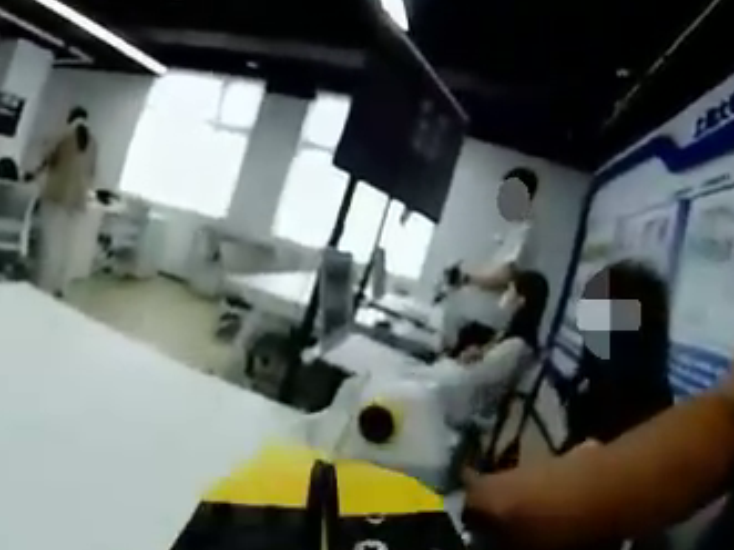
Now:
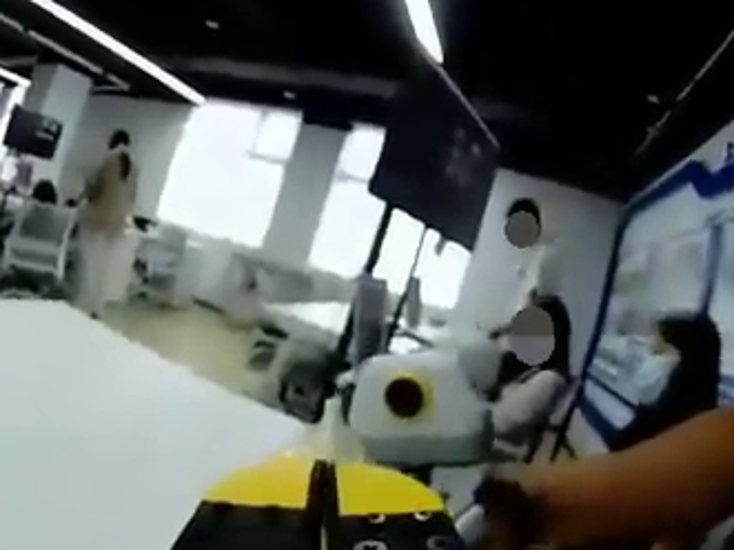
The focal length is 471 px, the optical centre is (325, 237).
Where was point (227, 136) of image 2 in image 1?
[189, 106]
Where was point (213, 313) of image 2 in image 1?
[177, 284]
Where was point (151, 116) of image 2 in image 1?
[113, 88]
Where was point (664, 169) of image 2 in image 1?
[631, 142]
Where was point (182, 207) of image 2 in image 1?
[144, 178]
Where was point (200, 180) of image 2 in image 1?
[162, 151]
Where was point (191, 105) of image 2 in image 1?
[154, 76]
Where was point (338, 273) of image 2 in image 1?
[301, 242]
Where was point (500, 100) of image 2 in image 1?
[467, 71]
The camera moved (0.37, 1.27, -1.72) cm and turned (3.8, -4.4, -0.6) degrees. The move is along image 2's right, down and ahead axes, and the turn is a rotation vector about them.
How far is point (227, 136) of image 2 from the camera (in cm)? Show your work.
Same point in image 1: (189, 106)
Lens distortion: too large to triangulate
Depth: about 532.6 cm
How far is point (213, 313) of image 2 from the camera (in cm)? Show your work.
Same point in image 1: (177, 284)
Lens distortion: small
Without the rotation = (177, 284) rotated by (-3.8, 4.4, 0.6) degrees = (214, 313)
Parallax in x = 214 - 213 = 1 px, too small to triangulate
Depth: about 487.2 cm
